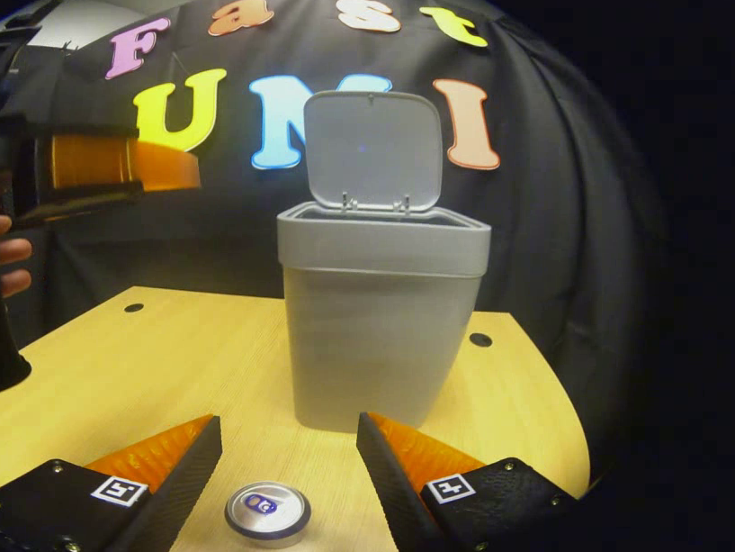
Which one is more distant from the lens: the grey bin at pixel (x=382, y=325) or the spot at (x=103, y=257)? the spot at (x=103, y=257)
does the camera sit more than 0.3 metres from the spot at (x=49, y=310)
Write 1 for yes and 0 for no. 1
